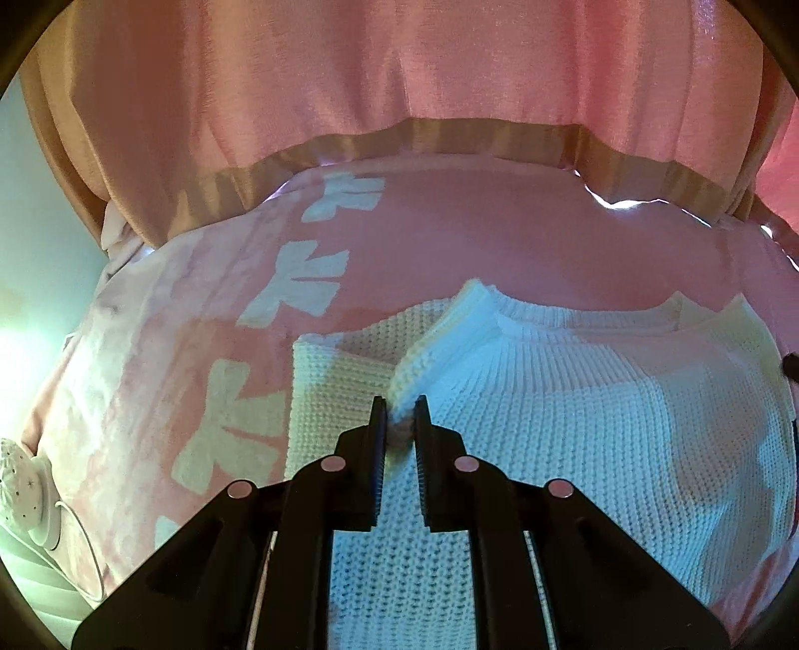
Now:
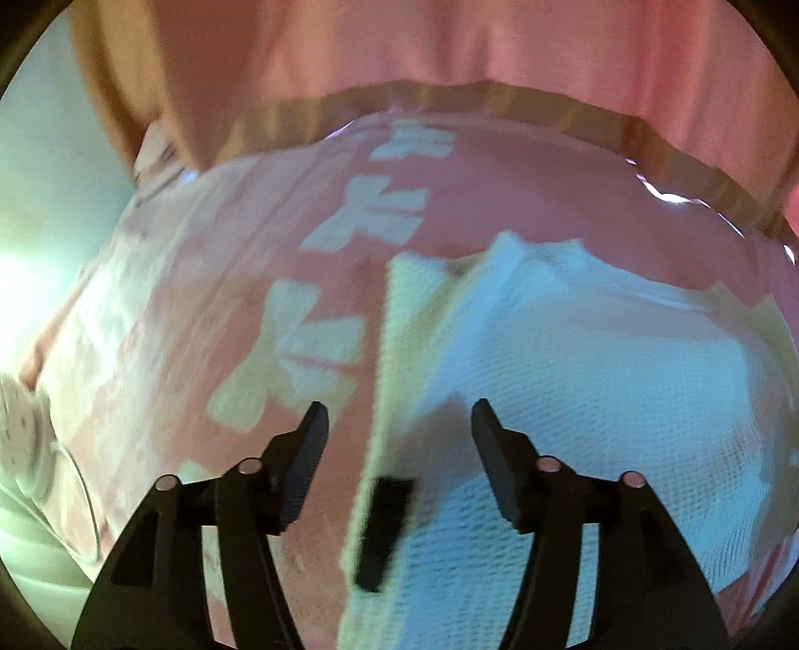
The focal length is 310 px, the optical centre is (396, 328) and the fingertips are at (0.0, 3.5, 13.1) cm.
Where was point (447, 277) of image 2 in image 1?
[338, 356]
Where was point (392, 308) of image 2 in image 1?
[295, 388]
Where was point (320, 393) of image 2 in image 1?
[252, 462]
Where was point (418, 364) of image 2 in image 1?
[313, 440]
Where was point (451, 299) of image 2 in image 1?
[341, 377]
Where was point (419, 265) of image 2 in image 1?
[315, 346]
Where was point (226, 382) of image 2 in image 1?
[184, 451]
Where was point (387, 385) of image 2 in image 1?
[291, 458]
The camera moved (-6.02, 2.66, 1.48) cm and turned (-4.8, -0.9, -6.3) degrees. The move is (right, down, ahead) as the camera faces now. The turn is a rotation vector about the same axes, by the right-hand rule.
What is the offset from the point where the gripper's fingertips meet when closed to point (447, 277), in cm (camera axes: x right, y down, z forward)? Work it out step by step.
Match in image 1: (338, 356)
Lens distortion: small
With the camera's turn undone = (338, 356) rotated by (4.8, 0.9, 6.3) degrees = (342, 324)
Disparity in x = 342 - 447 = -105 px
Pixels from centre = 342 - 396 = -54 px
Depth = (focal length × move right - pixels from centre × move ahead) / disparity = (310 × (-6.02) - (-54) × 1.48) / (-105) = (-1866.2 - (-79.92)) / (-105) = -1786.28 / (-105) = 17.0 cm
Right of the camera = (x - centre x) × depth / focal length = (447 - 396) × 17.0 / 310 = 2.8 cm
Down from the camera = (y - centre y) × depth / focal length = (277 - 328) × 17.0 / 310 = -2.8 cm
Offset = (right, down, depth) - fingertips = (2.8, -2.8, 17.0) - (0.0, 3.5, 13.1) = (2.8, -6.3, 3.9) cm
Between the fingers? no
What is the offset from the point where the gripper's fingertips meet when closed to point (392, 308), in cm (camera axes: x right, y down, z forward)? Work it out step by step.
Match in image 1: (295, 388)
Lens distortion: small
With the camera's turn undone = (295, 388) rotated by (4.8, 0.9, 6.3) degrees = (297, 350)
Disparity in x = 297 - 392 = -95 px
Pixels from centre = 297 - 396 = -99 px
Depth = (focal length × move right - pixels from centre × move ahead) / disparity = (310 × (-6.02) - (-99) × 1.48) / (-95) = (-1866.2 - (-146.52)) / (-95) = -1719.68 / (-95) = 18.1 cm
Right of the camera = (x - centre x) × depth / focal length = (392 - 396) × 18.1 / 310 = -0.2 cm
Down from the camera = (y - centre y) × depth / focal length = (308 - 328) × 18.1 / 310 = -1.2 cm
Offset = (right, down, depth) - fingertips = (-0.2, -1.2, 18.1) - (0.0, 3.5, 13.1) = (-0.2, -4.7, 5.0) cm
Between the fingers? no
